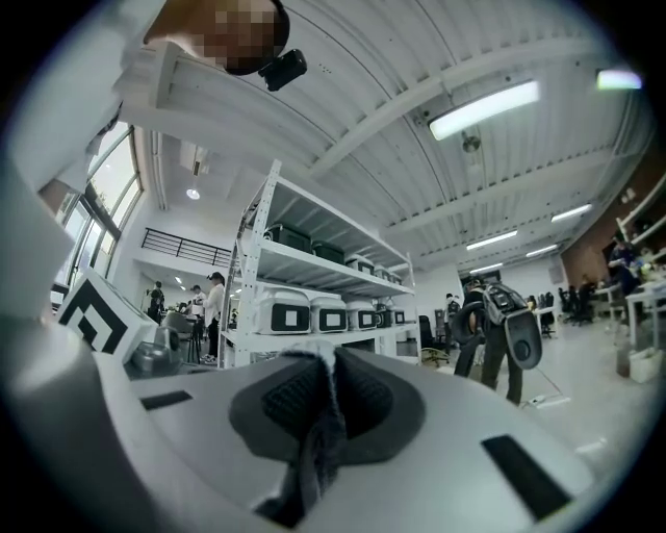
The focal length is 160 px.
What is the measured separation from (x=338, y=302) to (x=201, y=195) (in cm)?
618.7

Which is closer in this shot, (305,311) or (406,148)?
(305,311)

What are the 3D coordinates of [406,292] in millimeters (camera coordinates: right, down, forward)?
(820, 280, 1695)

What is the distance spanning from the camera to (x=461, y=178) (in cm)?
173.8

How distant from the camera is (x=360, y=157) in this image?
5.412 ft

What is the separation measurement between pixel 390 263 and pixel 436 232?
1.993 m

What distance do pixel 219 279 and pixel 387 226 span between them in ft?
10.975

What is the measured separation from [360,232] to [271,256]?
0.838m

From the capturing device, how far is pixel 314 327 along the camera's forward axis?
3.090 feet

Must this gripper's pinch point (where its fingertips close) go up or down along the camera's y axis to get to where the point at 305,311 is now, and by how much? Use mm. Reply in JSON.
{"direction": "down", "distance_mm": 204}

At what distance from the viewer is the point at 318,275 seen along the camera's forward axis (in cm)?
110.6

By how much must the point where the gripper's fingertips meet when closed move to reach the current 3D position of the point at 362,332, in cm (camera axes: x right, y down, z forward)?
(19.3, 37.9, 88.4)

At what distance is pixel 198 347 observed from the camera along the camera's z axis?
186.3 centimetres

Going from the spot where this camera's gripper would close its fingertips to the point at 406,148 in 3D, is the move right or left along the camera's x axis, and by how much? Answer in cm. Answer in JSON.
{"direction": "right", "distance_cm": 83.8}

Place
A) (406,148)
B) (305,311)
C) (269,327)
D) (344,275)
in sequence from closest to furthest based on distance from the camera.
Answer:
1. (269,327)
2. (305,311)
3. (344,275)
4. (406,148)

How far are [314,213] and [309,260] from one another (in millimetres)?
455

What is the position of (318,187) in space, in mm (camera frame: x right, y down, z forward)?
(-202, -1024, 1884)

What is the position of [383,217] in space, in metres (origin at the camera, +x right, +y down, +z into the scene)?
(0.911, -0.944, 2.785)

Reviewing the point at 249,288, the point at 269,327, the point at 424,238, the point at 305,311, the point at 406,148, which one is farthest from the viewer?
the point at 424,238

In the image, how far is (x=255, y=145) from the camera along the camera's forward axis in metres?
1.273

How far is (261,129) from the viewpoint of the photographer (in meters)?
1.238

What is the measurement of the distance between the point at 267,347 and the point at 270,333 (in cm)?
17.6

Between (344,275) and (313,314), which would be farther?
(344,275)

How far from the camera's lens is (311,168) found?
1722 millimetres

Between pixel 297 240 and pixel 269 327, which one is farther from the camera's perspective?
pixel 297 240

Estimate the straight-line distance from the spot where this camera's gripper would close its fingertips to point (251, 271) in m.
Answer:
0.577

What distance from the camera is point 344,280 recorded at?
1.237 meters
